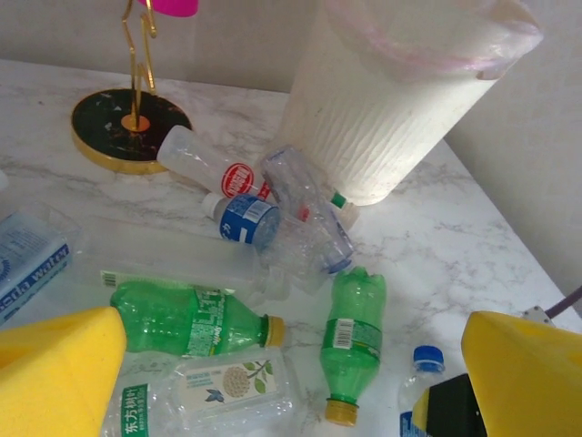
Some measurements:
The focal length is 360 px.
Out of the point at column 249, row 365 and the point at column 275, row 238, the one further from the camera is the point at column 275, row 238.
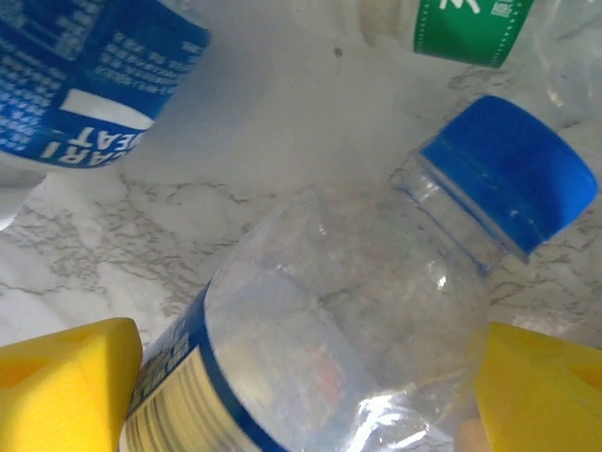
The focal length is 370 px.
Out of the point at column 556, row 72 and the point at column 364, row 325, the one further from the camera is the point at column 556, row 72.
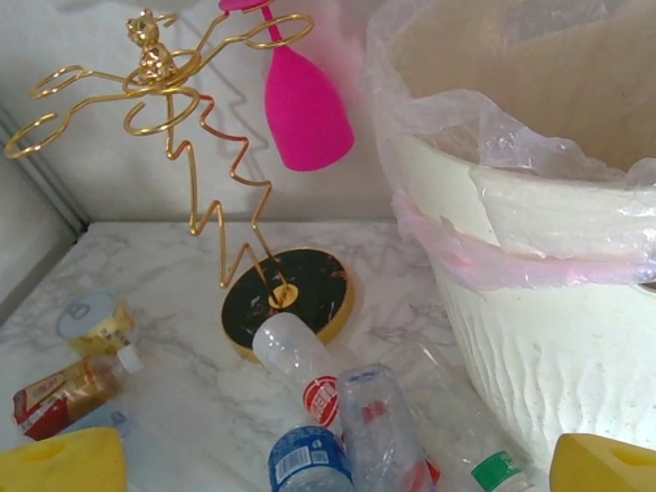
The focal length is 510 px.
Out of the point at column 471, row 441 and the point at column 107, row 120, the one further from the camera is the point at column 107, row 120.
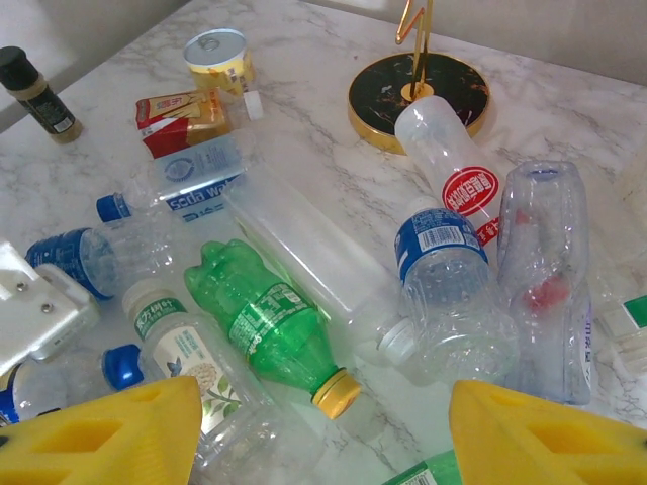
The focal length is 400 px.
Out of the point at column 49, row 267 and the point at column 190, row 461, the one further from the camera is the point at column 49, row 267.
